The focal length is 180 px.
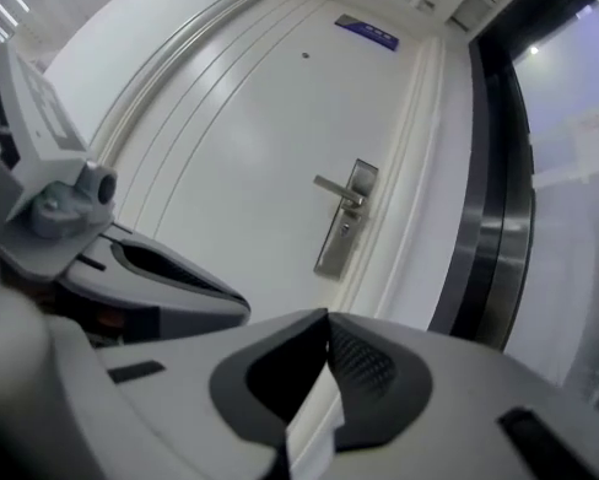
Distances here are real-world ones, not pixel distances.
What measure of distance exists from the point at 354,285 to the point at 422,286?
0.209 metres

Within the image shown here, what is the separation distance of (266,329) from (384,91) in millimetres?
726

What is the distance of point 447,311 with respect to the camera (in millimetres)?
408

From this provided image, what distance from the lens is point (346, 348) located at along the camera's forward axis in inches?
3.35

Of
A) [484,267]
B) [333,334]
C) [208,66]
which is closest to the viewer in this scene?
[333,334]

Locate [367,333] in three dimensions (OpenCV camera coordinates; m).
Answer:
(0.029, 0.043, 0.077)

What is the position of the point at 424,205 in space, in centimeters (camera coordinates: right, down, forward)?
(34.4, -9.0, 43.6)

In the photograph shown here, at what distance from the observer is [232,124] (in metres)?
0.453

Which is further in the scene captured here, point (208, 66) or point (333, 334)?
point (208, 66)

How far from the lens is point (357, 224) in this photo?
457 mm

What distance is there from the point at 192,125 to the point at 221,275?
16.76 inches

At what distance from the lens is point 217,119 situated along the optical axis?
451 millimetres

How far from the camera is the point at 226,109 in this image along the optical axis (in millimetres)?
451

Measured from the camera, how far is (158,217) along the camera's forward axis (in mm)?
451

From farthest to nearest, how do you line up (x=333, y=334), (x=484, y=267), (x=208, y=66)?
1. (x=208, y=66)
2. (x=484, y=267)
3. (x=333, y=334)

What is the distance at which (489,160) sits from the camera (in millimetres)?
371

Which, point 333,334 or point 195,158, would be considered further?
point 195,158

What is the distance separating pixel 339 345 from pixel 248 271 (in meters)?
0.398

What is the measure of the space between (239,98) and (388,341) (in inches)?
24.91

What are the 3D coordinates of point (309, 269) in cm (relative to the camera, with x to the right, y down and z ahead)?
(2.5, 7.5, 47.0)

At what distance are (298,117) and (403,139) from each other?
1.034 ft

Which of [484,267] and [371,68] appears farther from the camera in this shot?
[371,68]

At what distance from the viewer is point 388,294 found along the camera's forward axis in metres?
0.420
